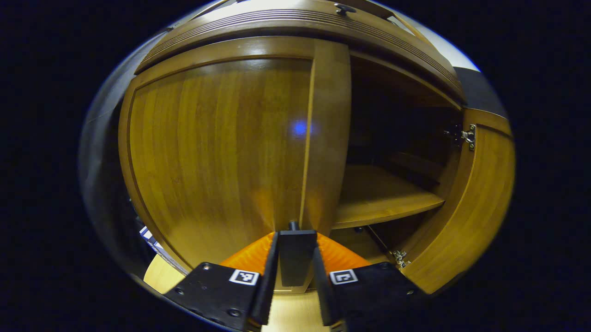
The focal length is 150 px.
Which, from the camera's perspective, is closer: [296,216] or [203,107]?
[203,107]

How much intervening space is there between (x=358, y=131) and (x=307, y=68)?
35.9 centimetres

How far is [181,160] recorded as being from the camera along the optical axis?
10.5 centimetres

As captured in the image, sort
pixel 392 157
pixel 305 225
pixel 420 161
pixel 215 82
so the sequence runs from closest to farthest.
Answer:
pixel 215 82
pixel 305 225
pixel 420 161
pixel 392 157

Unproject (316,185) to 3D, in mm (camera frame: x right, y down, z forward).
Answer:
(17, 17, 122)

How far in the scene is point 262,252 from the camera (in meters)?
0.094

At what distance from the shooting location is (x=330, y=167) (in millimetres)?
120

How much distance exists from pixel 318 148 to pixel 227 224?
0.122 metres

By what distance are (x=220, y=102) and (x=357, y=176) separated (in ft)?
0.970

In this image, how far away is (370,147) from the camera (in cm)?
42.0

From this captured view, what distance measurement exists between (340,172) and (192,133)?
13.3 centimetres

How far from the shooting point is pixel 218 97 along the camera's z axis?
9.4 centimetres

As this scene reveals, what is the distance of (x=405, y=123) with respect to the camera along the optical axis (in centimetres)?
29.4

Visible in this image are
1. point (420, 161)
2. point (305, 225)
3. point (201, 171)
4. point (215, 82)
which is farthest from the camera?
point (420, 161)

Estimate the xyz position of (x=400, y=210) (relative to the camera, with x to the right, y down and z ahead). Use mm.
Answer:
(149, 70, 164)

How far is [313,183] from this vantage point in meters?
0.121

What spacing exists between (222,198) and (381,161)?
1.429ft

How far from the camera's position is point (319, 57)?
0.086m

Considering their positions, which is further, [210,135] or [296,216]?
[296,216]

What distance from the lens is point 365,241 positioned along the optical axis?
394 mm

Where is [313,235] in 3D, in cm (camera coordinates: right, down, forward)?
(1.4, 6.2, 10.5)

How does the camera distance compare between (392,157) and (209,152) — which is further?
(392,157)

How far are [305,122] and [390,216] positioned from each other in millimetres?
170
